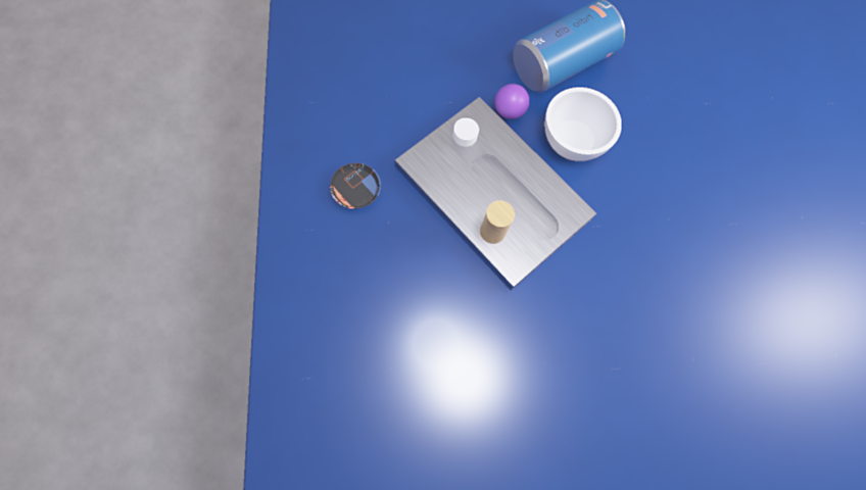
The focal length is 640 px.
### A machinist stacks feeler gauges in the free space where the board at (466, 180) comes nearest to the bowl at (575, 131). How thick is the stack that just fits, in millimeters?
18 mm

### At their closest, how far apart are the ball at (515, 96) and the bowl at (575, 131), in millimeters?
25 mm

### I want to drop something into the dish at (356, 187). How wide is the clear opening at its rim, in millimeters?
54 mm

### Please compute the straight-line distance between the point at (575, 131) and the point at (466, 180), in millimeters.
153 mm

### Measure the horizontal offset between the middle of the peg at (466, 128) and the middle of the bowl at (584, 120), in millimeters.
131 mm

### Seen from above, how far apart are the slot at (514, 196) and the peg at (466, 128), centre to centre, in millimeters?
92 mm

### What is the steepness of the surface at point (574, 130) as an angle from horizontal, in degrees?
0°

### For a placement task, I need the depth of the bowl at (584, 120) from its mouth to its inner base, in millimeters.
41 mm

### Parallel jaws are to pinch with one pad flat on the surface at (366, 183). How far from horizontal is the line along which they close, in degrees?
90°

